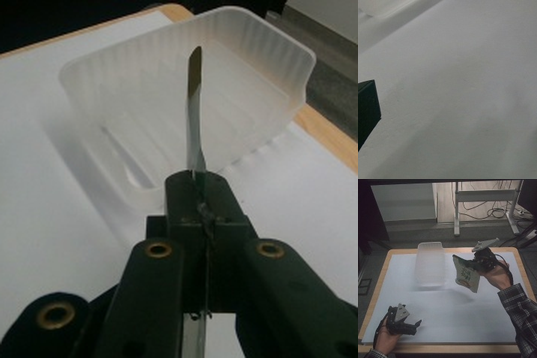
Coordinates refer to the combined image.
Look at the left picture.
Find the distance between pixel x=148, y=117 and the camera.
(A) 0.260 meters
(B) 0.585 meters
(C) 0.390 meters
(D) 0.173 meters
C
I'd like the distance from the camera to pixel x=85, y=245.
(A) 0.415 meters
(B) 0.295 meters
B
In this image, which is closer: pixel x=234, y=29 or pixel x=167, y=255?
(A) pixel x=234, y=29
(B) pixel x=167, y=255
B
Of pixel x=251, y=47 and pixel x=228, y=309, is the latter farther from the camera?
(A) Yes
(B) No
B
